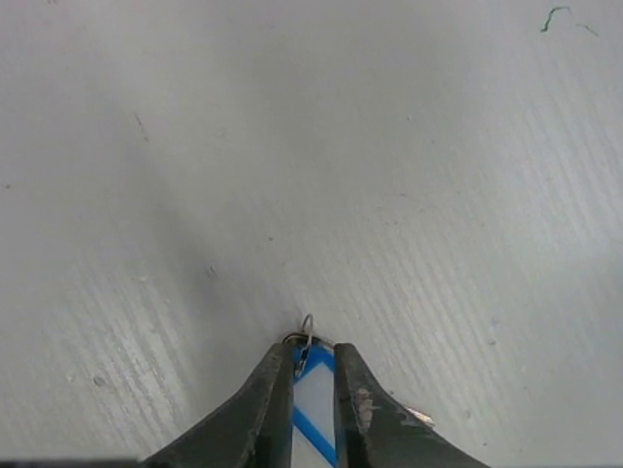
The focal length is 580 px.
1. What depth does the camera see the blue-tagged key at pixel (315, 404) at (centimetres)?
16.5 cm
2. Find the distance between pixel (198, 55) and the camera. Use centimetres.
16.2 cm
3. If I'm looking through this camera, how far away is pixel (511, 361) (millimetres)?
172 mm
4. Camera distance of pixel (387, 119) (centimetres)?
16.8 cm
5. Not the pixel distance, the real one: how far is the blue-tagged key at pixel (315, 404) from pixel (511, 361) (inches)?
2.4 in
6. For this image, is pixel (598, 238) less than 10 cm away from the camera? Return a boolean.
false
